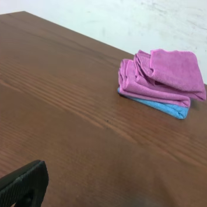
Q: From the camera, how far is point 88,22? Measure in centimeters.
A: 64 centimeters, roughly.
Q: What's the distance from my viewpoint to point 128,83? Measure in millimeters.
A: Depth: 377 millimeters.
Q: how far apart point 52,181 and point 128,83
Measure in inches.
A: Estimated: 9 inches.
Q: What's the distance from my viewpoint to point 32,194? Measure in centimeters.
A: 9 centimeters from the camera.
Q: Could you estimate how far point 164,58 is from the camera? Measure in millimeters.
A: Estimated at 396 millimeters.
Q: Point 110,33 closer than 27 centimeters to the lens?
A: no
